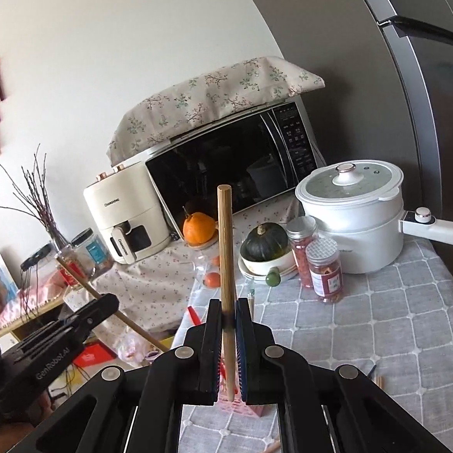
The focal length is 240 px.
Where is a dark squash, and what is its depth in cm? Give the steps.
Location: (266, 243)
Edge pixels: (258, 226), (269, 260)
Size in the image = sqrt((269 - 258)^2 + (260 - 226)^2) = 36 px
True size: about 8.1 cm
Depth = focal length * true size / size in the image = 240 * 8.1 / 36 = 54.0 cm
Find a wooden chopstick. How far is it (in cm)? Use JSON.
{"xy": [227, 293], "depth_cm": 11.6}
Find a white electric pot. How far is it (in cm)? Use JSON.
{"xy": [354, 200], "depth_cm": 35.0}
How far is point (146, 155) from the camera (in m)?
0.684
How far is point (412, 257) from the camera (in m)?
0.400
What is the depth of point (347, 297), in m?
0.413
